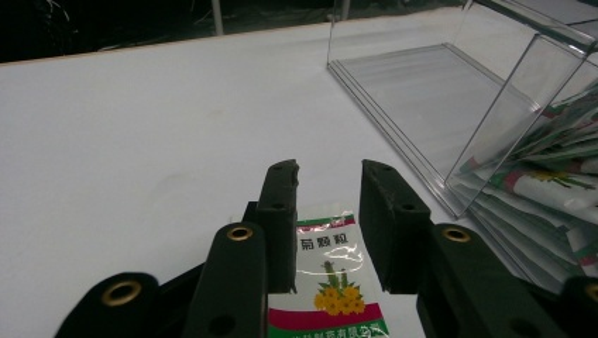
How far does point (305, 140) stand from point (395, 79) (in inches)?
4.66

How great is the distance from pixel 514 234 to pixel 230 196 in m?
0.159

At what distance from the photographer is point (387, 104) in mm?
256

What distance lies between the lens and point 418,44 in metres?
0.315

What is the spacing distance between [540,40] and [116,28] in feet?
5.979

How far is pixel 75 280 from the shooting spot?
0.151m

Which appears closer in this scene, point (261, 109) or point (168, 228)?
point (168, 228)

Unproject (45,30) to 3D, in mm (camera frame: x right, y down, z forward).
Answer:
(-957, -526, 1148)

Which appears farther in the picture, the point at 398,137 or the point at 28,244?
the point at 398,137

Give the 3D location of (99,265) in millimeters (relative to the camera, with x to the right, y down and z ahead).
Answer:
(-103, 50, 156)

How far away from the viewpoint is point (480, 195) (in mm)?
169

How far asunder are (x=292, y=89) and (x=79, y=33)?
1530mm

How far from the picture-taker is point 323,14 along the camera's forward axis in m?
1.954

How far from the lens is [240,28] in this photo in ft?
5.724

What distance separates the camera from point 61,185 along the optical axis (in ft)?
0.617

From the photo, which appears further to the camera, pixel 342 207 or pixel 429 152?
pixel 429 152

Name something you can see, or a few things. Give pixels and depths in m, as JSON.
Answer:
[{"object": "sachet", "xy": [329, 280], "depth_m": 0.157}]

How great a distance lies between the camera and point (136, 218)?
175mm
